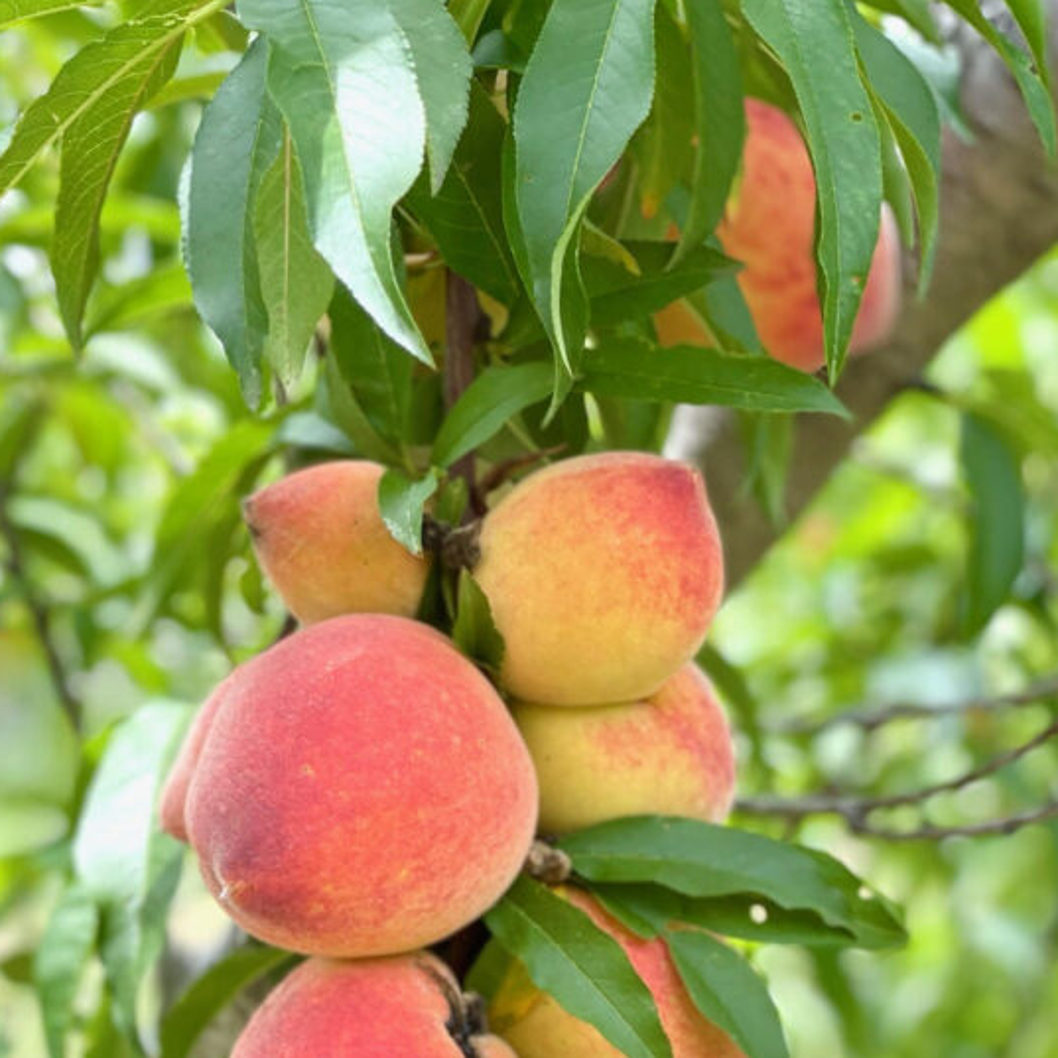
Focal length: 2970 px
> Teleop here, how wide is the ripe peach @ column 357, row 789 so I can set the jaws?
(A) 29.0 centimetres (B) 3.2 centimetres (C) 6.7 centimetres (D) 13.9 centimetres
C
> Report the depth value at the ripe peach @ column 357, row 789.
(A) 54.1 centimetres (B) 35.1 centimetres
A
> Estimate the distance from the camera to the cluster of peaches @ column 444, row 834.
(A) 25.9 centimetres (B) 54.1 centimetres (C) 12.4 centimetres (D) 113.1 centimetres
B
